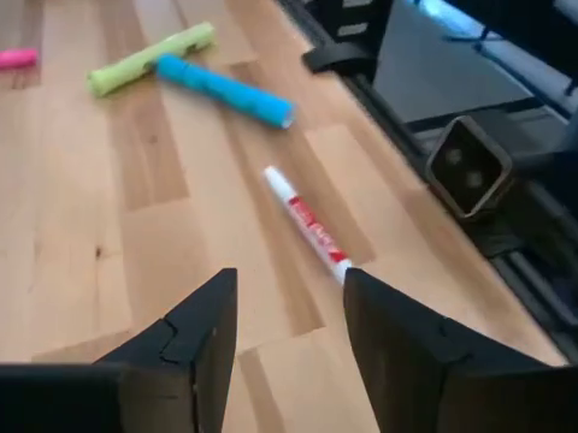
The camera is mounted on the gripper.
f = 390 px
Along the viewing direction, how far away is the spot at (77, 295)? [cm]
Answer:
The photo places the spot at (77, 295) at a depth of 18.7 cm.
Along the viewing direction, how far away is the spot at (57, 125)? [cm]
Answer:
The photo places the spot at (57, 125) at a depth of 26.5 cm.
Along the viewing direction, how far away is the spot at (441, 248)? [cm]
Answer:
The photo places the spot at (441, 248) at a depth of 22.2 cm.
